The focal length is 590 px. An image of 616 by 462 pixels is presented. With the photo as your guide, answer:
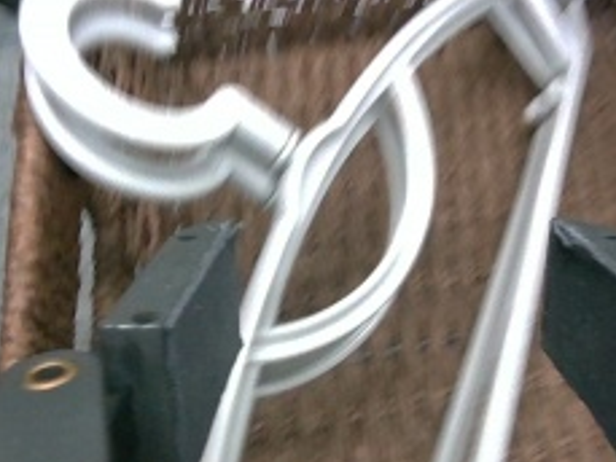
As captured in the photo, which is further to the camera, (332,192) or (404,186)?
(332,192)

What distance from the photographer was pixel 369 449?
0.717 feet

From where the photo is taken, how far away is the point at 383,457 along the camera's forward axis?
0.217 m

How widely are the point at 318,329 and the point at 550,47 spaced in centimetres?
18.9

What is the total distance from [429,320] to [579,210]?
0.090 metres

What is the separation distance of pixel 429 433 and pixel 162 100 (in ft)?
0.646

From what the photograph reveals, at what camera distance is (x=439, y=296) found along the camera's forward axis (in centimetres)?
24.4

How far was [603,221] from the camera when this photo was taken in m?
0.257

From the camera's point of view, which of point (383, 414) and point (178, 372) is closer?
point (178, 372)

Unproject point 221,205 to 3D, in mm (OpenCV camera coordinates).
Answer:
(-38, -12, 267)

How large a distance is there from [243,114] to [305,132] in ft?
0.408

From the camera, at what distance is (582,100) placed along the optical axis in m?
0.286

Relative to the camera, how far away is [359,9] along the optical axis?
307mm

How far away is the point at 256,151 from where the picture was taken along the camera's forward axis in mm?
165

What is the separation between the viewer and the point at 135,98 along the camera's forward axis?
0.234m

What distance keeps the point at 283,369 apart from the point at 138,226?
0.251 feet

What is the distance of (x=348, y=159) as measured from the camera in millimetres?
276

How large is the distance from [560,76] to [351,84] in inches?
4.10

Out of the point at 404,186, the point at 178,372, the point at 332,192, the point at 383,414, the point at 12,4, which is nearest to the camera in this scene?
the point at 178,372

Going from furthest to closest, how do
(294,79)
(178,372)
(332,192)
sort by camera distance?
(294,79) → (332,192) → (178,372)

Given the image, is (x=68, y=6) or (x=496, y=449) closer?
(x=68, y=6)

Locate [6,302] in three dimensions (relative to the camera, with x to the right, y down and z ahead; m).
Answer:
(-0.068, 0.016, 0.138)

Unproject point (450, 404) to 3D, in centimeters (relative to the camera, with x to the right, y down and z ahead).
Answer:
(5.6, 6.7, 22.5)
